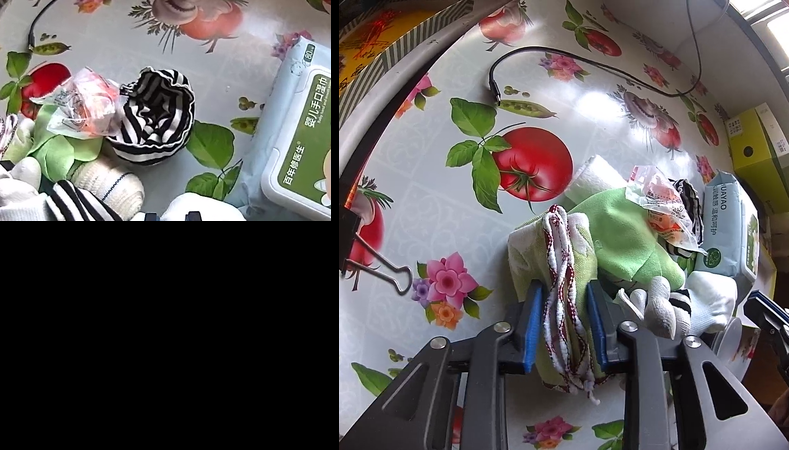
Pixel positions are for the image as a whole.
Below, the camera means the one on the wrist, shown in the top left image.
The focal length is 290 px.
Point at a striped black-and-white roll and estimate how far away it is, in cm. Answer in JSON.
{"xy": [155, 118], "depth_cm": 21.2}
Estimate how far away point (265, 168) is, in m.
0.152
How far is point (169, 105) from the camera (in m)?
0.213
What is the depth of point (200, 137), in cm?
23.2
